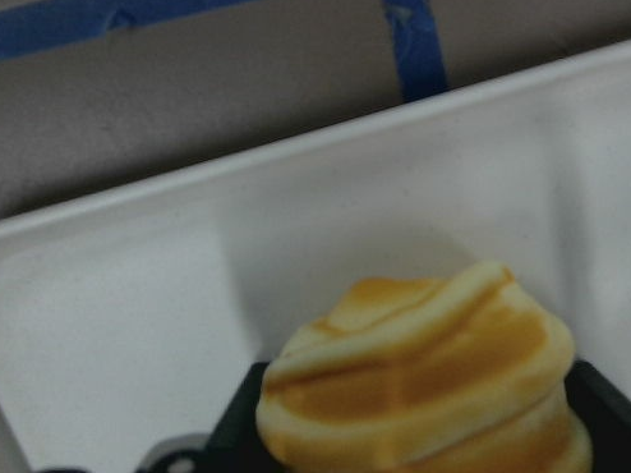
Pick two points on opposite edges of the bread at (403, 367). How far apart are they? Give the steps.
Actual size: about 6.0 cm
Opposite edges: (268, 367), (569, 367)
Size in pixels = 569 - 268 = 301 px
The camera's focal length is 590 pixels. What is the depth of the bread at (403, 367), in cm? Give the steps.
Distance = focal length * actual size / size in pixels = 590 * 6.0 / 301 = 11.8 cm
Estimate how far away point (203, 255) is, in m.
0.135
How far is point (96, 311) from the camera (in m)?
0.139
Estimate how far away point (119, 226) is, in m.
0.133
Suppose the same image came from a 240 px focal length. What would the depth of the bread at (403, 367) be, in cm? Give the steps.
Distance = focal length * actual size / size in pixels = 240 * 6.0 / 301 = 4.8 cm
